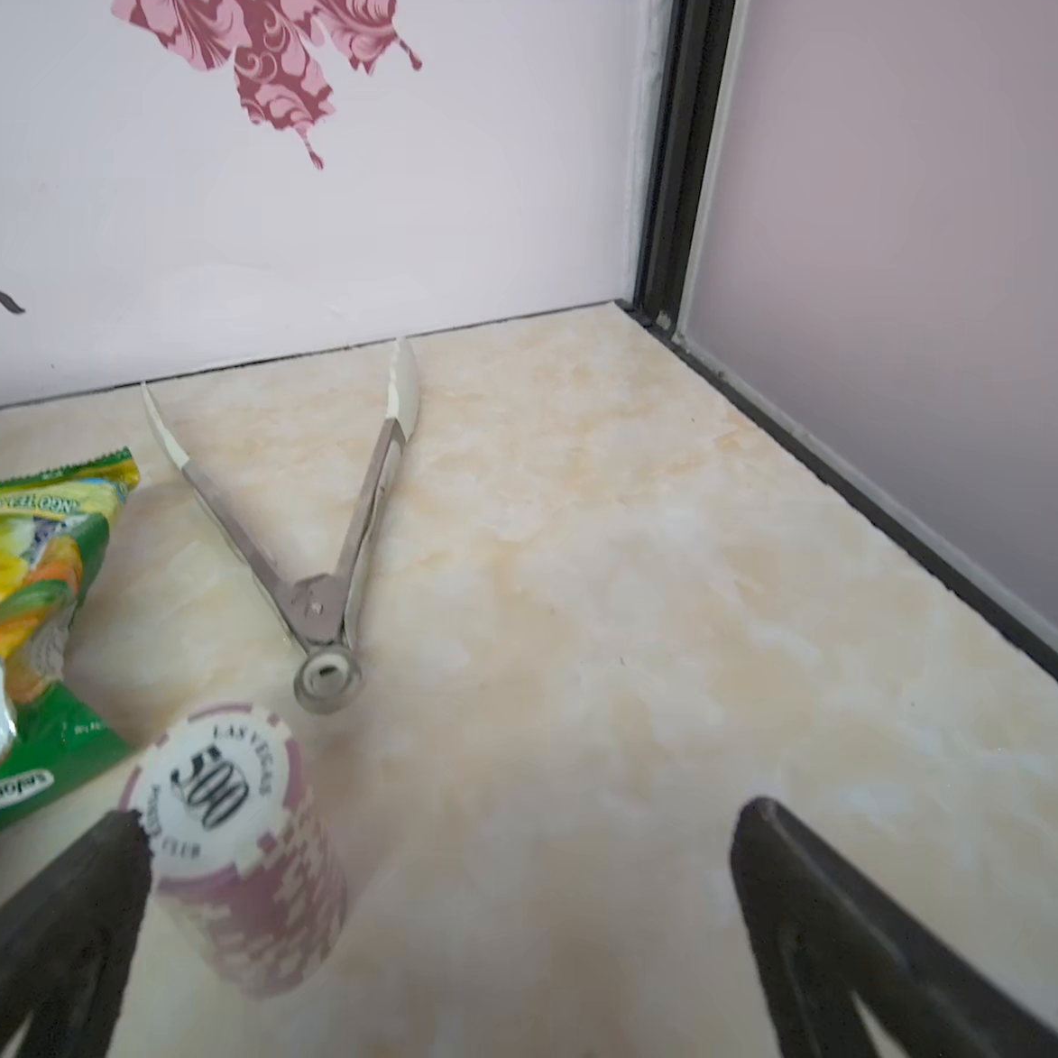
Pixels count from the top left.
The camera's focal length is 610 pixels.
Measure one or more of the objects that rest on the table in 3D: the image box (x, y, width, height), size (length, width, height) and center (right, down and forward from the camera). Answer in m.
- metal tongs: [142, 338, 277, 375]; [0.110, 0.104, 0.017]; [-0.092, 0.028, 0.249] m

